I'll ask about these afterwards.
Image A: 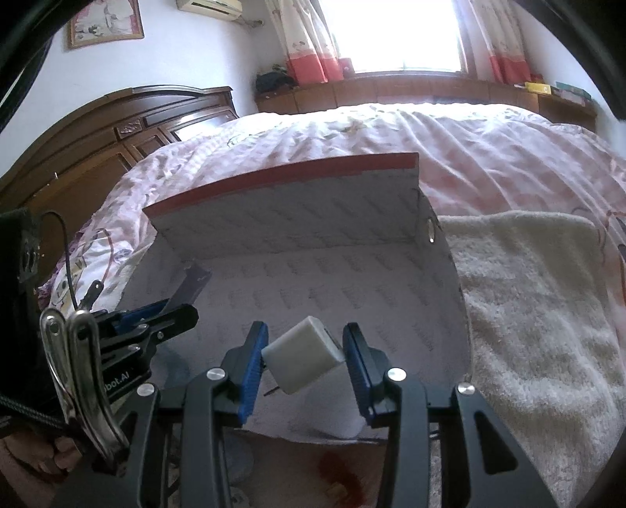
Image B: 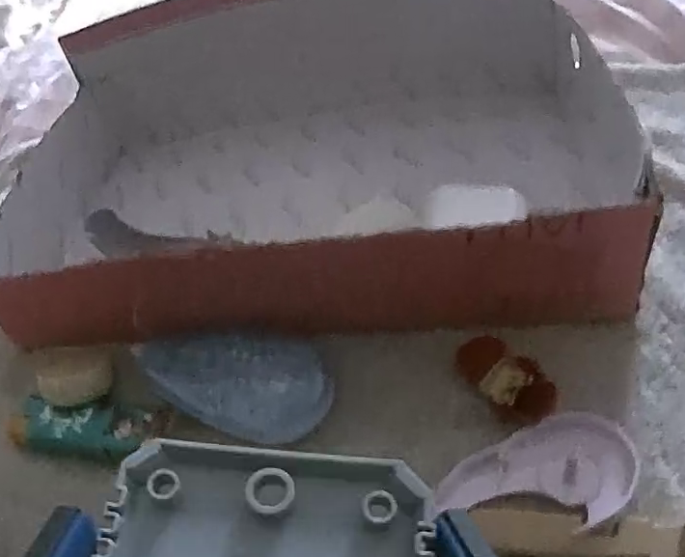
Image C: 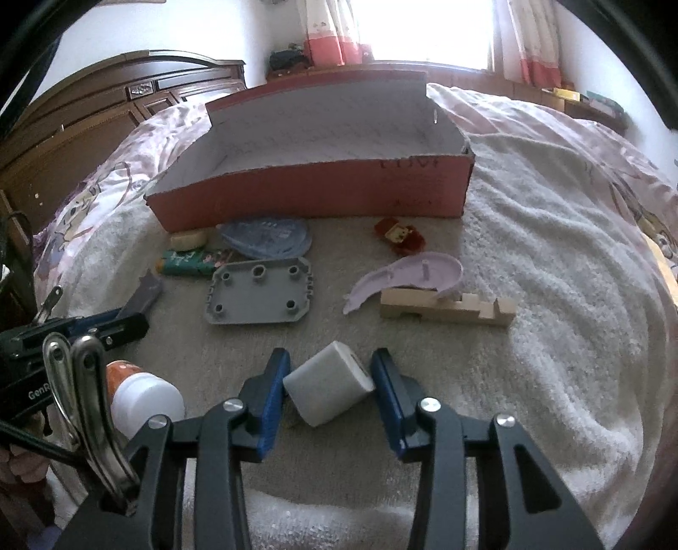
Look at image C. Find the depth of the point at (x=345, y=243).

Its depth is about 17.2 cm.

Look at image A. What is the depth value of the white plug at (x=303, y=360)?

9.8 cm from the camera.

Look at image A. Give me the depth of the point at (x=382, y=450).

Close to 10.5 cm.

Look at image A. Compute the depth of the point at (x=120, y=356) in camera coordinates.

The camera is 8.6 cm from the point at (x=120, y=356).

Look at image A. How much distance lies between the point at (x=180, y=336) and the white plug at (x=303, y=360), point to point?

Just about 15.9 cm.

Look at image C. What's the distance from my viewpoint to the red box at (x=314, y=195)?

I'd estimate 17.3 cm.

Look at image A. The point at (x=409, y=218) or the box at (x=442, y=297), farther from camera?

The point at (x=409, y=218) is farther.

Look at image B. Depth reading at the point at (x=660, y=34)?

It's roughly 34.3 cm from the lens.

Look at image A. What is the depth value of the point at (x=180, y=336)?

About 20.2 cm.

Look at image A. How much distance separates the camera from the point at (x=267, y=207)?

It's about 20.0 cm away.

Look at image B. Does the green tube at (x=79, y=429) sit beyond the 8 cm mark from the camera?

Yes.

